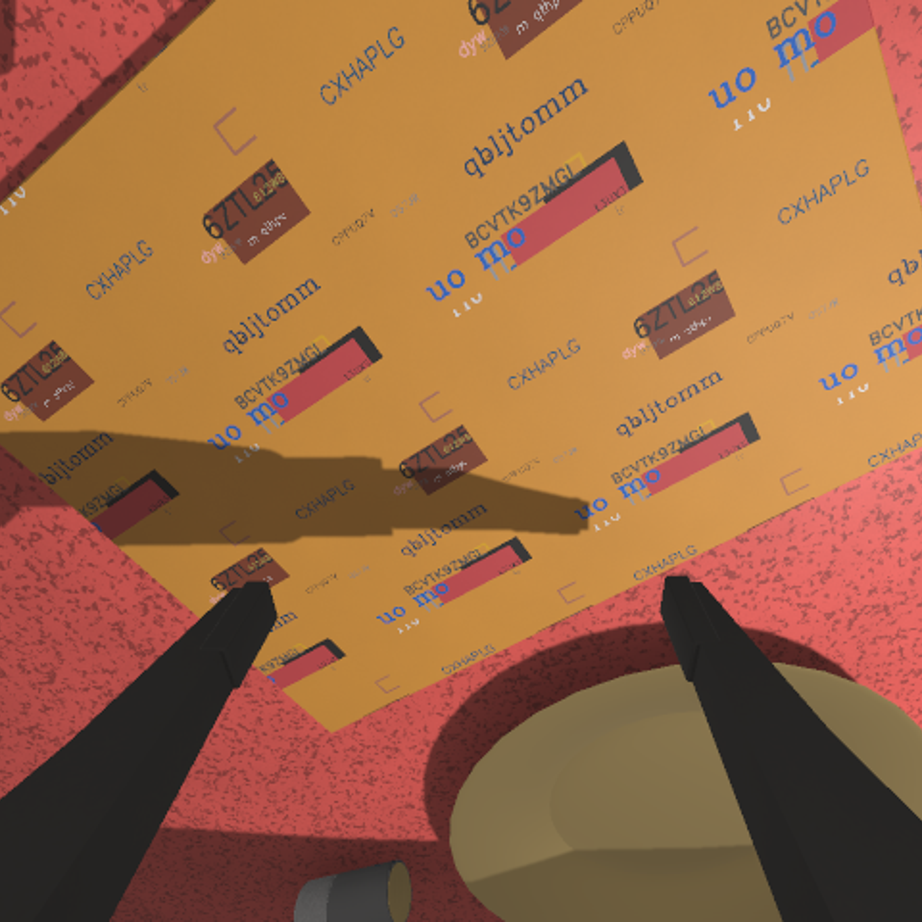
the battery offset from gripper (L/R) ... 0.061m to the left
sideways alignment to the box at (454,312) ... 0.003m to the left
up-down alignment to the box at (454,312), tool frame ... 0.061m up
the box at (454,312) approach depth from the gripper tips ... 0.033m
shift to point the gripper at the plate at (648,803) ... 0.074m to the right and 0.162m down
